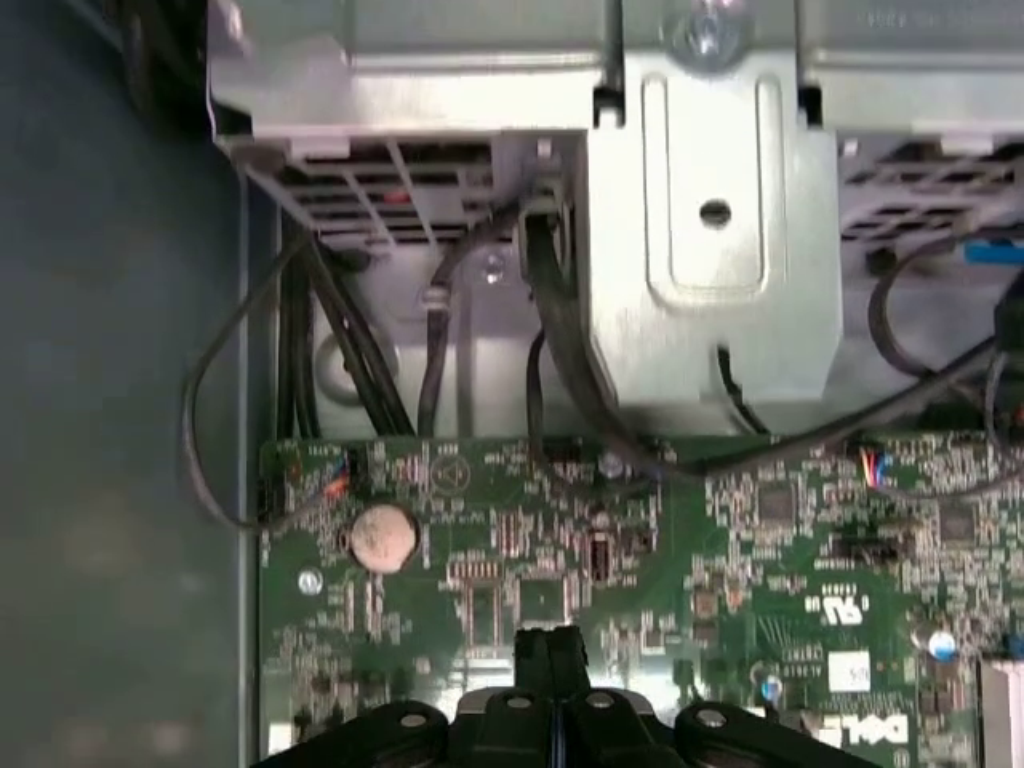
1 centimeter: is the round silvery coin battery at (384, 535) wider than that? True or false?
true
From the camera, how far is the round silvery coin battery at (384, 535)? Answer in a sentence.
The round silvery coin battery at (384, 535) is at a depth of 19.4 centimeters.
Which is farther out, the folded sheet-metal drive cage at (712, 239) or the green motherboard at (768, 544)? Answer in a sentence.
Of the pair the folded sheet-metal drive cage at (712, 239) and the green motherboard at (768, 544), the one farther out is the green motherboard.
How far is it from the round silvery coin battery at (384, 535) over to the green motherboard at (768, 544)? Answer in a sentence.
As the crow flies, the round silvery coin battery at (384, 535) to the green motherboard at (768, 544) is 12.1 centimeters.
